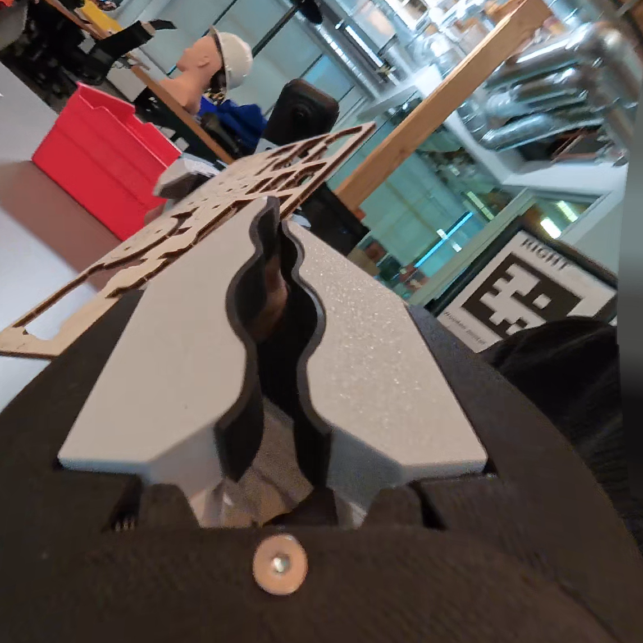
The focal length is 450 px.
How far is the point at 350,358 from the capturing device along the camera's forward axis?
0.084 meters

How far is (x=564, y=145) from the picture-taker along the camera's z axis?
3.937m

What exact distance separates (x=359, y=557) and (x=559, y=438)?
3.8 cm

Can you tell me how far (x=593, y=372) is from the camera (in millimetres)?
375

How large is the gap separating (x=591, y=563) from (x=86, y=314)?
14.2 cm

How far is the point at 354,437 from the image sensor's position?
72mm

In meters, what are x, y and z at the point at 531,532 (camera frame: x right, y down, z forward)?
(0.026, 0.026, 0.064)

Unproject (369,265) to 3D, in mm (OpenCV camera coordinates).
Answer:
(461, -587, 4442)

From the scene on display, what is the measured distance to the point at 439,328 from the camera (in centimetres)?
9.2

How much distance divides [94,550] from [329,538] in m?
0.027

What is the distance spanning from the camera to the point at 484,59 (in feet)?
9.155

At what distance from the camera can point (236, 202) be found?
18.3 centimetres

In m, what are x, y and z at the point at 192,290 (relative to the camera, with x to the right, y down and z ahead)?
(-0.028, -0.007, 0.096)

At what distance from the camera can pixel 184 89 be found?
171.8 centimetres

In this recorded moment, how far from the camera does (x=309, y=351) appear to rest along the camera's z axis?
8.9 cm

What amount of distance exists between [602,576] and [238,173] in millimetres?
201

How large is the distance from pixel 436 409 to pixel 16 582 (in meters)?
0.060
